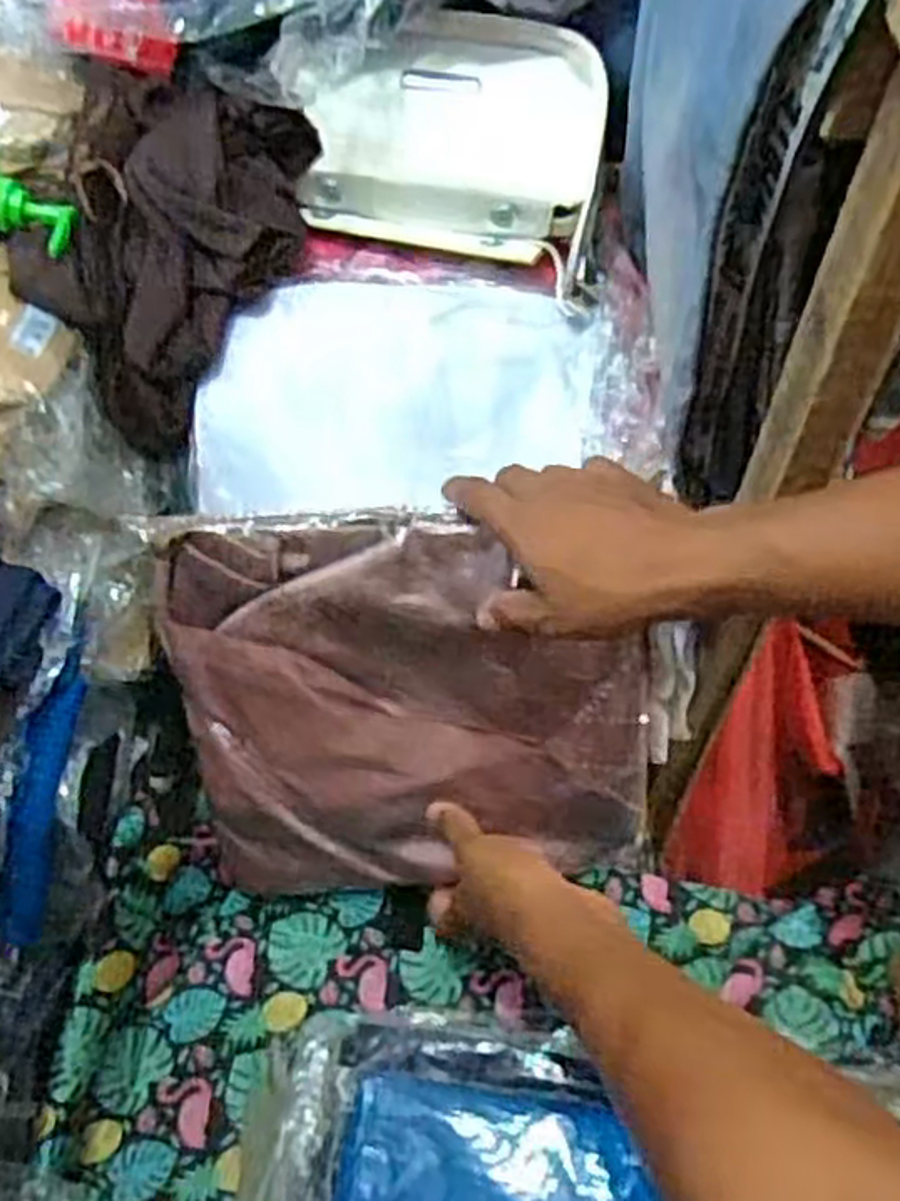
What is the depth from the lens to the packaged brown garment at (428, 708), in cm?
63.6
